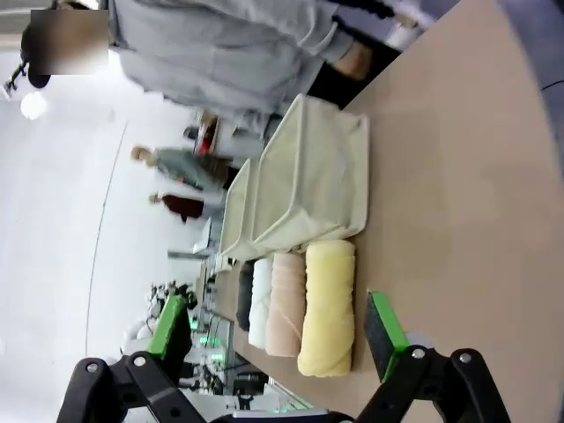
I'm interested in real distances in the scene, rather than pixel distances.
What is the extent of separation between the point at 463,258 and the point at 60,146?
590.1 centimetres

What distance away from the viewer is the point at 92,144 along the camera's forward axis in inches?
186.06

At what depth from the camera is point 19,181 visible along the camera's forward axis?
3974 millimetres

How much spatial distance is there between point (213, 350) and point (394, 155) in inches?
88.86

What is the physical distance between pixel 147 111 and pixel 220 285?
3.94 metres

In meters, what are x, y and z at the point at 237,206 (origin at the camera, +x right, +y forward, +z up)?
(-0.144, 1.013, 0.035)

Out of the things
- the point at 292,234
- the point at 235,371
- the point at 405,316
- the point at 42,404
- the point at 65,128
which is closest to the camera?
the point at 405,316

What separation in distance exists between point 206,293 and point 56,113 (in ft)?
14.28

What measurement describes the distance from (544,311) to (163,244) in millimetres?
4987

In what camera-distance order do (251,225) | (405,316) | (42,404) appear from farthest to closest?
(42,404)
(251,225)
(405,316)

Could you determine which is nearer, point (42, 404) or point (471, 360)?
point (471, 360)

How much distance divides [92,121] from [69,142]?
1.936 ft

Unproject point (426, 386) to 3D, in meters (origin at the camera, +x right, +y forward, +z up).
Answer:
(0.047, 0.088, -0.056)

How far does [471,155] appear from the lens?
315mm

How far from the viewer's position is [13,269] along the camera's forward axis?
11.679ft

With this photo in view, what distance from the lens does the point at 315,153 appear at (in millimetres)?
487

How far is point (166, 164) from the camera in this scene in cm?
269.9

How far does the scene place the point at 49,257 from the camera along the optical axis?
3.91m

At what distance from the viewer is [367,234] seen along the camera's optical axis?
0.49 metres

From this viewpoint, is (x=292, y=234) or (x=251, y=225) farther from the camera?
(x=251, y=225)

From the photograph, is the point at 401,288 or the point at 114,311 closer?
the point at 401,288

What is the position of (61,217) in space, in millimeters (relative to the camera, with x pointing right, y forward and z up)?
(-3451, 4171, 6)

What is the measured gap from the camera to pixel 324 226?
0.49 metres
